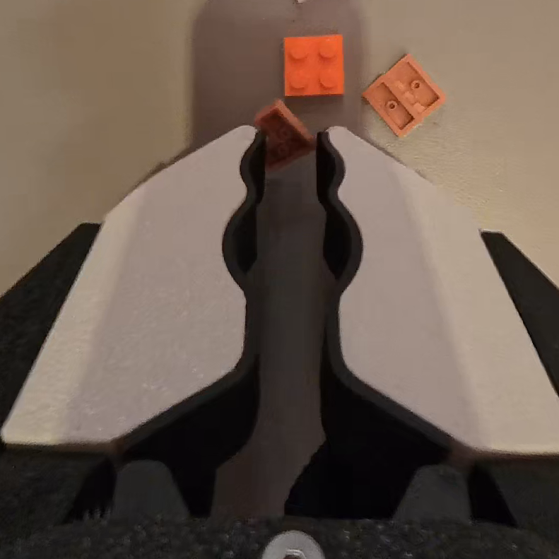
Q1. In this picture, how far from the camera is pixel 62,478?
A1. 6.6 cm

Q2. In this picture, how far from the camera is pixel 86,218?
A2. 16.4 cm

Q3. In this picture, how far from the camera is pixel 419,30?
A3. 14.4 cm

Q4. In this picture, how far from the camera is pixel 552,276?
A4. 15.1 cm

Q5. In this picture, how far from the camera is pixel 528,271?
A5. 8.9 cm

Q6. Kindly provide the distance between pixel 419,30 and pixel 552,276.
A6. 7.5 cm

